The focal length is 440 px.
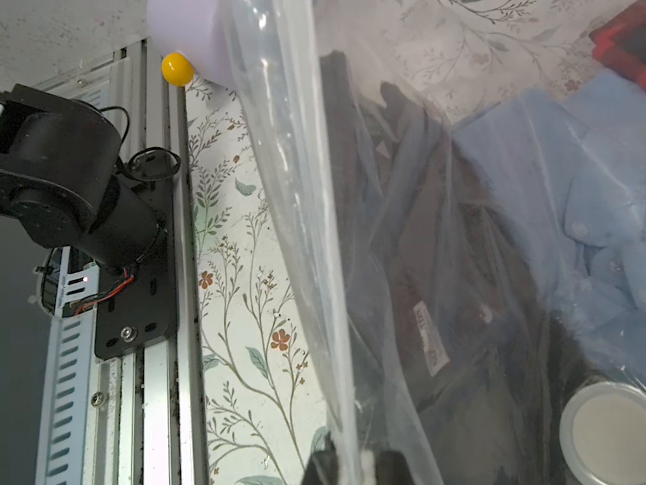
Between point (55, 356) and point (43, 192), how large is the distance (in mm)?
171

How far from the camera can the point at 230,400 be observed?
0.338 m

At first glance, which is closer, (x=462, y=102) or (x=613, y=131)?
(x=613, y=131)

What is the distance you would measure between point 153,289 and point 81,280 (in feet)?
0.292

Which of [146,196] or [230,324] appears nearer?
[230,324]

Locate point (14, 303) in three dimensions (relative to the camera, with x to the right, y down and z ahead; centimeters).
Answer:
(-29.8, 5.5, 45.0)

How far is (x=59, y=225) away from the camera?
0.325m

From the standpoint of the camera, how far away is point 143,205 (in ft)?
1.324

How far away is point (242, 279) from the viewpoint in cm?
38.4

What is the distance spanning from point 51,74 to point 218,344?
1.584 feet

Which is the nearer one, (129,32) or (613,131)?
(613,131)

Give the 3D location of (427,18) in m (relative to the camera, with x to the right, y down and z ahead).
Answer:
(0.116, -0.229, 0.463)

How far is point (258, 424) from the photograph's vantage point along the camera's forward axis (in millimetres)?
324

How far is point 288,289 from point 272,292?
1.4cm

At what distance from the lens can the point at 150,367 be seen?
1.223 feet

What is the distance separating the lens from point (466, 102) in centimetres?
39.4

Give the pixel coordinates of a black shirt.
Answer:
(454, 266)

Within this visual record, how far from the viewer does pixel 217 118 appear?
489 mm
